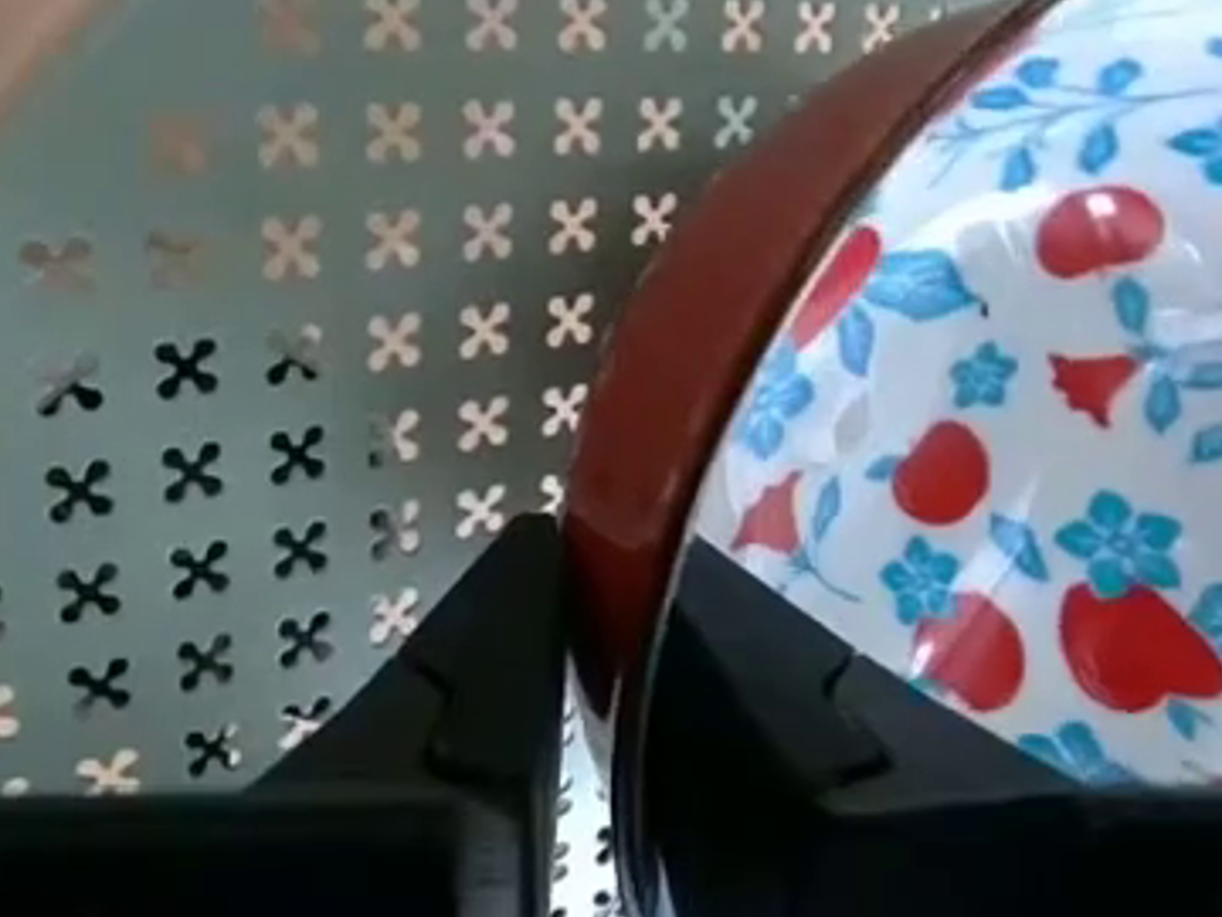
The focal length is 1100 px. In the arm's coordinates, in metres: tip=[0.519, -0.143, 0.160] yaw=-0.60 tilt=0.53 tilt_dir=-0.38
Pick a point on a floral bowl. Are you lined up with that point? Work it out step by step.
Floral bowl: pixel (1104, 368)
Going straight down, the gripper lands at: (485, 485)
Gap right in the picture: about 0.074 m
Gap up in the picture: about 0.011 m
Picture right, in the arm's axes = (cos(yaw), sin(yaw)) = (cos(-0.60), sin(-0.60)) = (0.825, -0.565)
Picture up, in the arm's axes = (-sin(yaw), cos(yaw)) = (0.565, 0.825)
Move = gap right * picture right + gap up * picture up = 0.074 * (0.825, -0.565) + 0.011 * (0.565, 0.825) = (0.067, -0.033) m
Goal = tip + move = (0.519, -0.143) + (0.067, -0.033) = (0.586, -0.176) m
Length of the move = sqrt(0.067^2 + (-0.033)^2) = 0.075 m
Lined up (within 0.02 m)? 0.075 >= 0.02, so no
